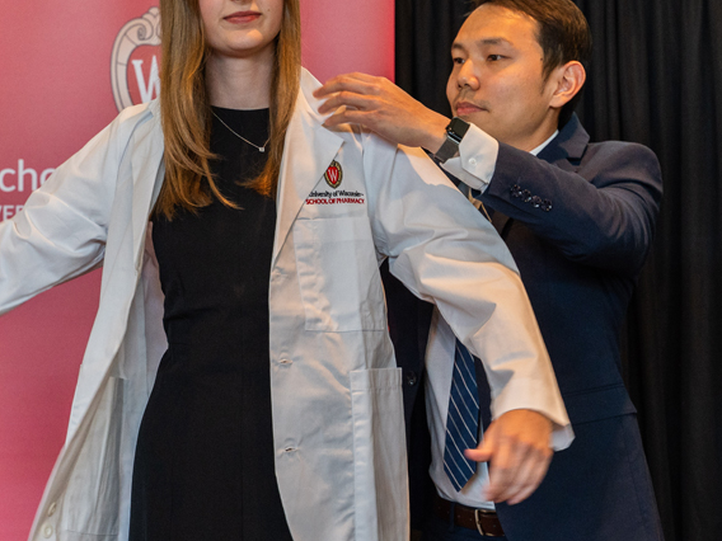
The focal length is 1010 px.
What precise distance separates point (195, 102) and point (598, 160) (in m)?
0.84

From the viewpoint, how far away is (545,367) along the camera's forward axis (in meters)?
1.42

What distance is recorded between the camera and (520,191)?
1686 mm

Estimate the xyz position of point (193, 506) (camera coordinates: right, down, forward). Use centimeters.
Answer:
(-25, 35, 152)

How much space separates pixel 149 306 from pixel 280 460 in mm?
395

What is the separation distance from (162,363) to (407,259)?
0.42 meters

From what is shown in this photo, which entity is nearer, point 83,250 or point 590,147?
point 83,250

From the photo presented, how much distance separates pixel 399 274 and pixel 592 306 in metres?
0.46

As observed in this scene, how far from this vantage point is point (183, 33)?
1.62 meters

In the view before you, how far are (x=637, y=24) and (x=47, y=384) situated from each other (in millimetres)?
1924

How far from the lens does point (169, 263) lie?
5.22 feet

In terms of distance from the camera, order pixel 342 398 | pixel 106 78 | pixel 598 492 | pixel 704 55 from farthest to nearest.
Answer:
pixel 704 55 → pixel 106 78 → pixel 598 492 → pixel 342 398

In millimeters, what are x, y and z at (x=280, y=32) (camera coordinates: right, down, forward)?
(-134, -395, 1659)

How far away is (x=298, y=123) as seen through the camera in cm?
162

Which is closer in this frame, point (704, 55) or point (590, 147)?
point (590, 147)

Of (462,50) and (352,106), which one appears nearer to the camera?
(352,106)

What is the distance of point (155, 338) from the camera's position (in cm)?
173

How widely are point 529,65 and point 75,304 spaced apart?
1.24 metres

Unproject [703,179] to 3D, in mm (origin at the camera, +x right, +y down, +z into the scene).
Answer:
(987, -263, 2928)

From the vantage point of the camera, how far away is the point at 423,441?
1975mm

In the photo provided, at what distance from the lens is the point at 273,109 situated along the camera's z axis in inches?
64.7

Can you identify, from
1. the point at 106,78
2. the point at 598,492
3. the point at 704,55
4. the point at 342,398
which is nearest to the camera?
the point at 342,398

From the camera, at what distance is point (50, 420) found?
2.48 meters
